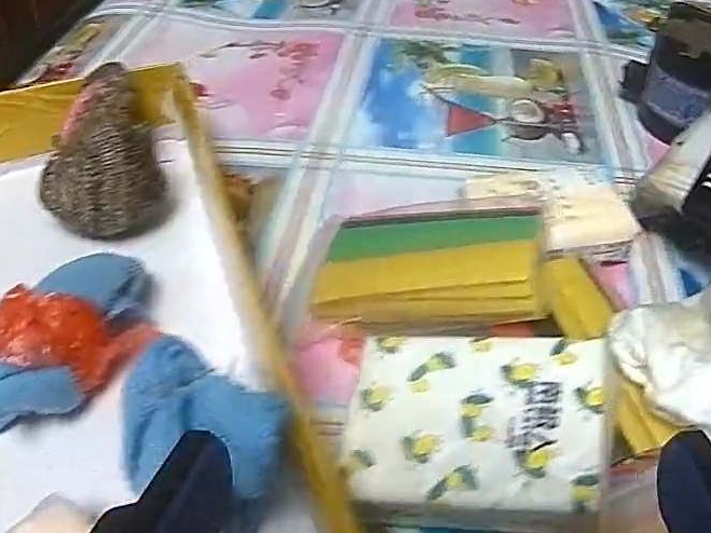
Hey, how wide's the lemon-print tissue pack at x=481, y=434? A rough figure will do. roughly 7 cm
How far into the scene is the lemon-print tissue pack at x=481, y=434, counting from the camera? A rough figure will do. roughly 17 cm
